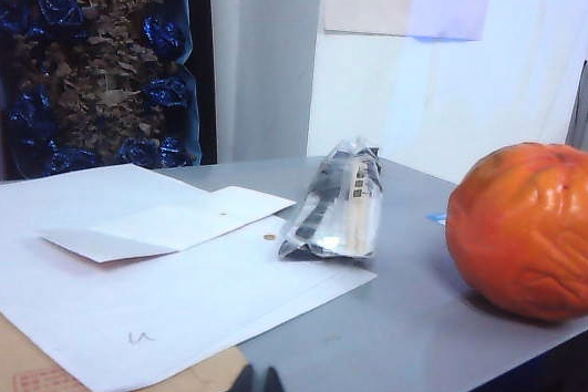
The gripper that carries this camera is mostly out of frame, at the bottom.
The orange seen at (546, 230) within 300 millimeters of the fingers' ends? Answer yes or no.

yes

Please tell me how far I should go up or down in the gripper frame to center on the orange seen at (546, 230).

down by 30 millimeters

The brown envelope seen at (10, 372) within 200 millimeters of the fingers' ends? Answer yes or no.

yes

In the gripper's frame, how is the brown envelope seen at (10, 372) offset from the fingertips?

left by 80 millimeters / down by 46 millimeters / forward by 38 millimeters

